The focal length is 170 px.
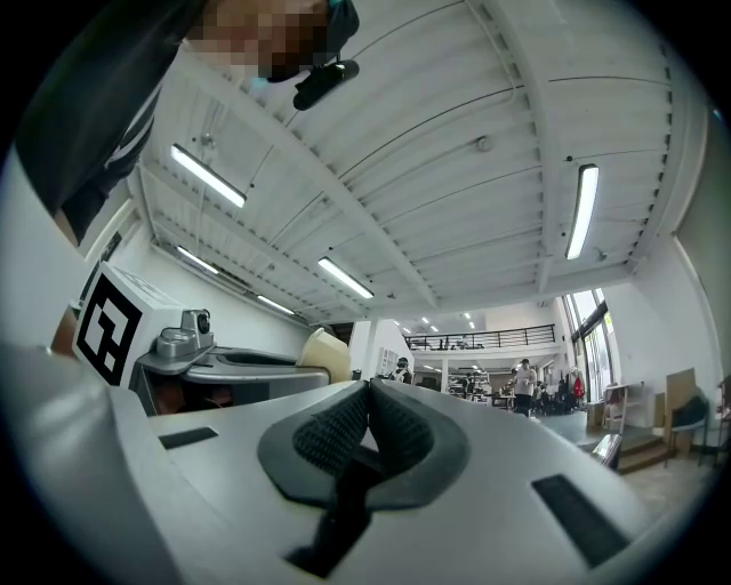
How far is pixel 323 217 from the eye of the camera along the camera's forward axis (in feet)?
7.063

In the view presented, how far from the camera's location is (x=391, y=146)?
4.161 ft

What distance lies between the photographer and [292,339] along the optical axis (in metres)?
5.292

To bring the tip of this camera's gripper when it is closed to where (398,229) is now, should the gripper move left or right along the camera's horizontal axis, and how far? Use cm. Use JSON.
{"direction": "right", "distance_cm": 36.8}

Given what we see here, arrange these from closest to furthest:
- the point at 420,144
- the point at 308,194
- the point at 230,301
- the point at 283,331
the point at 420,144
the point at 308,194
the point at 230,301
the point at 283,331

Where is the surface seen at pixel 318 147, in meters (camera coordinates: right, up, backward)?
(-0.505, 1.414, -1.362)

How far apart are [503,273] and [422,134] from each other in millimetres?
2350

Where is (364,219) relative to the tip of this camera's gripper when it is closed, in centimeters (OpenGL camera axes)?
(-4.9, 89.8, -181.5)

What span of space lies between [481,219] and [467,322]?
4.281m

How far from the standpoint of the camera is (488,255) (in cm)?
214.3

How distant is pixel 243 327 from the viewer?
4.418 metres

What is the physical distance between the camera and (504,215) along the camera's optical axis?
156.5 cm

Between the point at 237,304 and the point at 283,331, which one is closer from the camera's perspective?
the point at 237,304

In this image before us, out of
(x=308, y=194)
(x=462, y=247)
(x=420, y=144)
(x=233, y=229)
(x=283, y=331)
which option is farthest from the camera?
(x=283, y=331)

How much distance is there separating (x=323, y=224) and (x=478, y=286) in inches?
108.61

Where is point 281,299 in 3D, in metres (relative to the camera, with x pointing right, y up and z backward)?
(-2.594, -0.218, -4.759)

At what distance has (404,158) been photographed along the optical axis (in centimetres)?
134.1

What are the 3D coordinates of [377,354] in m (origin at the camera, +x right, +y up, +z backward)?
(0.192, -1.545, -4.142)

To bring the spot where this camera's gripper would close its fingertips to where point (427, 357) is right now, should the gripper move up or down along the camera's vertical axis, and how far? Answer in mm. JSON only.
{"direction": "down", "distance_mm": 2238}

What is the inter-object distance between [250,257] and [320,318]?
8.552 feet

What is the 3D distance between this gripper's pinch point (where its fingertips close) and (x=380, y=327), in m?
4.278

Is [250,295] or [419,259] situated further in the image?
[250,295]

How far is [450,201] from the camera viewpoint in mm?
1623

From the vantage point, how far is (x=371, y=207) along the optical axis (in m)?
1.896

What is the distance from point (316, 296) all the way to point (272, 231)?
2216mm

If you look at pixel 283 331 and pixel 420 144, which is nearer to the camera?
pixel 420 144

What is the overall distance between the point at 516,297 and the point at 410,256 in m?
2.070
